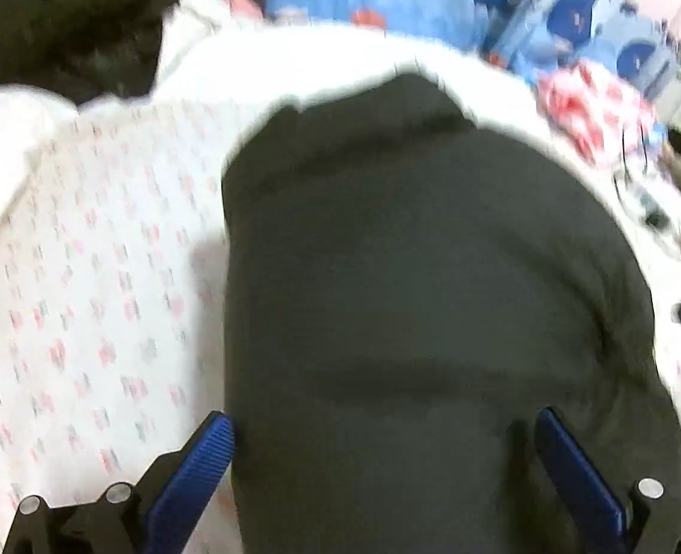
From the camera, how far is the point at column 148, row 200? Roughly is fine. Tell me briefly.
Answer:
The z-distance from the camera to the point at column 148, row 200 is 36 cm.
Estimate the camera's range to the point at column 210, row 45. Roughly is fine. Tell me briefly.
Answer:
The distance from the camera to the point at column 210, row 45 is 62 cm.
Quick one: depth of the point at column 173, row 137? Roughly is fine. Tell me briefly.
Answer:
The camera is separated from the point at column 173, row 137 by 44 cm.
